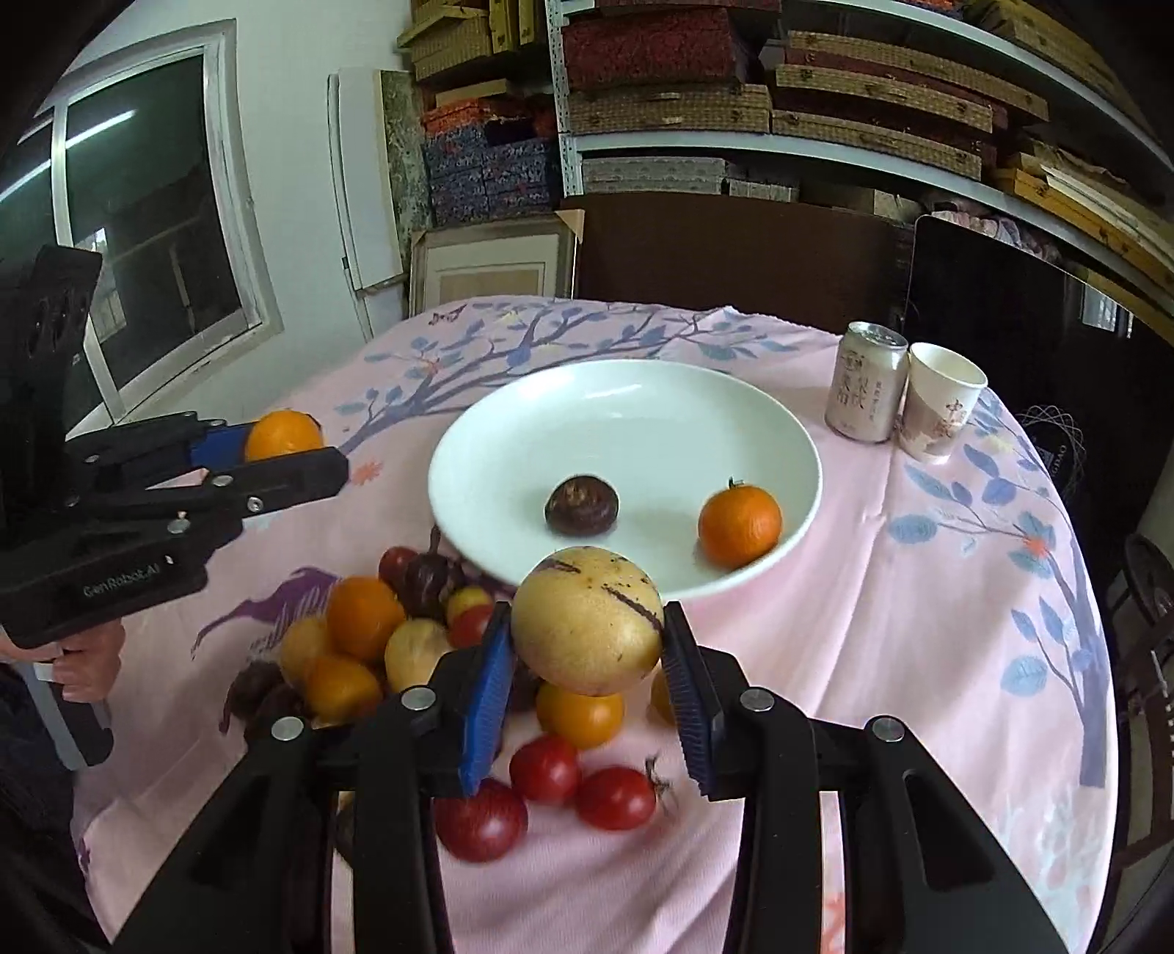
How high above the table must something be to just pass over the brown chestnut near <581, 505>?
~2.9 centimetres

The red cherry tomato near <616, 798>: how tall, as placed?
~2.5 centimetres

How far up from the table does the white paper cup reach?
~8.1 centimetres

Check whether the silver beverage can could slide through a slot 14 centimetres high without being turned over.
yep

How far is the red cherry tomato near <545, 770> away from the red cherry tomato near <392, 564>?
~14.5 centimetres

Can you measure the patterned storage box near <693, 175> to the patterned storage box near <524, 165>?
~54.9 centimetres

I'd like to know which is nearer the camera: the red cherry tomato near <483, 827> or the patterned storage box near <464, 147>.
the red cherry tomato

